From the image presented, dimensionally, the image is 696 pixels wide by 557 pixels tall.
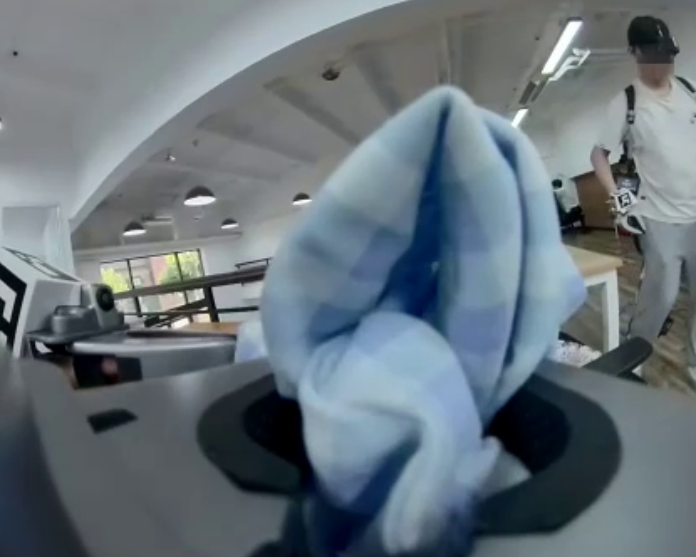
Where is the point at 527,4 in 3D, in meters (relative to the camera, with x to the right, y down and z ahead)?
(0.807, -1.349, 0.585)

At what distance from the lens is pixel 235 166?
535.4cm

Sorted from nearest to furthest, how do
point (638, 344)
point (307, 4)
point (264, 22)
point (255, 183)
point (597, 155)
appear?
point (638, 344)
point (597, 155)
point (307, 4)
point (264, 22)
point (255, 183)

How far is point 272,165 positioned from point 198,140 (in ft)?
6.381

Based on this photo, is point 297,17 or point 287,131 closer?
point 297,17

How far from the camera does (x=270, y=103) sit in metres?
3.262

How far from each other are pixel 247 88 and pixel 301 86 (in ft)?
7.325

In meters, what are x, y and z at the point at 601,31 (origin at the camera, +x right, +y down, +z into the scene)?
(2.762, -2.794, 1.073)

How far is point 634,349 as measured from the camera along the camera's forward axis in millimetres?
363

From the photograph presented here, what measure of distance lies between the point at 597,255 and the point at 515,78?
397.9 centimetres

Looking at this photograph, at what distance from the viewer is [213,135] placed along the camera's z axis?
12.553 feet

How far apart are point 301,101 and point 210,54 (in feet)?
8.229

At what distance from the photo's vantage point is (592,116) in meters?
2.345

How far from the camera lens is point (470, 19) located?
1.622m

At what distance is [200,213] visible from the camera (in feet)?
21.196

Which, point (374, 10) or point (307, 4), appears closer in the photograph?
point (374, 10)

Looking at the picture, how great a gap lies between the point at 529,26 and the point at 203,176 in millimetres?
6495

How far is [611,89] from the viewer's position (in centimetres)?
171.5

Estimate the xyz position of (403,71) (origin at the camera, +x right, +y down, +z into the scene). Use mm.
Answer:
(626, -2854, 2743)

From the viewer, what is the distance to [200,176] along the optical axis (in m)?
5.221

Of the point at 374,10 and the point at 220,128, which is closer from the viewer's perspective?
the point at 374,10

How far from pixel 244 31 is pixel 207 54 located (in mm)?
327

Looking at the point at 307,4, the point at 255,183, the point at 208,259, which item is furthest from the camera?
the point at 208,259
